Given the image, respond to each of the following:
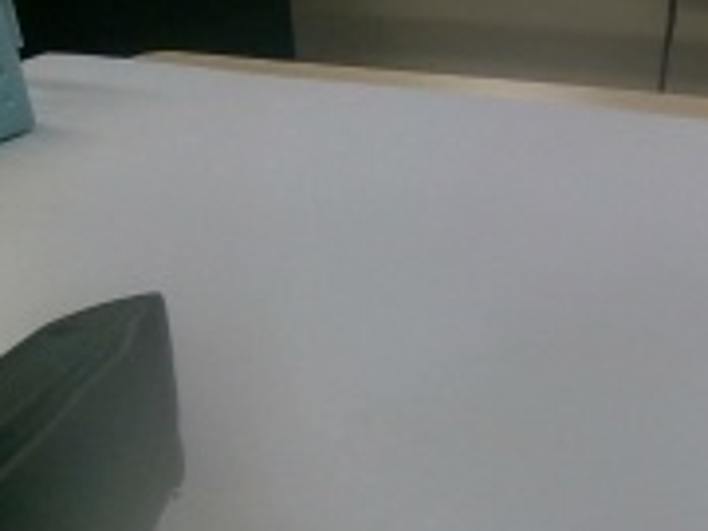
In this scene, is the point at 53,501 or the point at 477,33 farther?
the point at 477,33

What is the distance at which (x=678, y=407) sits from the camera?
0.23 metres

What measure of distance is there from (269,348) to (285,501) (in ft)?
0.24

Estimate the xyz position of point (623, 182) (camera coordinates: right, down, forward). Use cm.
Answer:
(12.0, -3.7, 36.6)

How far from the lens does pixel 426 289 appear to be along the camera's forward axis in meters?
0.31

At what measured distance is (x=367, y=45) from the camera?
5.960 feet

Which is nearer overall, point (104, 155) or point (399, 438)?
point (399, 438)

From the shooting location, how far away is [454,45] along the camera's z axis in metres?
1.70

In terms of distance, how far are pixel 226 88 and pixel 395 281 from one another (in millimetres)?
303

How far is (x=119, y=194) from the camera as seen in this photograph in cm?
43.1

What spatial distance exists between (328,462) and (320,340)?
0.06 meters

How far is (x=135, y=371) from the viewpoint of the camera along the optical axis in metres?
0.08

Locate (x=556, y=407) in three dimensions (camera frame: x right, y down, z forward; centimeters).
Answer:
(5.8, 4.0, 23.8)

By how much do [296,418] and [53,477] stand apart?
0.18 meters

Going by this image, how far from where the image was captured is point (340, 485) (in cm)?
22.4

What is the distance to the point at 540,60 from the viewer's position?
1603mm

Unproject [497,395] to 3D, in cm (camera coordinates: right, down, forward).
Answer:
(4.2, 3.8, 24.6)

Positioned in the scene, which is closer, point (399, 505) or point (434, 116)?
point (399, 505)

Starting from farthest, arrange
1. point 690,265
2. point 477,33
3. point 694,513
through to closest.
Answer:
point 477,33, point 690,265, point 694,513

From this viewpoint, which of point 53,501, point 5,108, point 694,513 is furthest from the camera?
point 5,108

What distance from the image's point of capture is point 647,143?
404 mm

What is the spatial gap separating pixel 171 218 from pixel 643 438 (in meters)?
0.24

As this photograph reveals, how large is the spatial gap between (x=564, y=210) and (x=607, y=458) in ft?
0.51
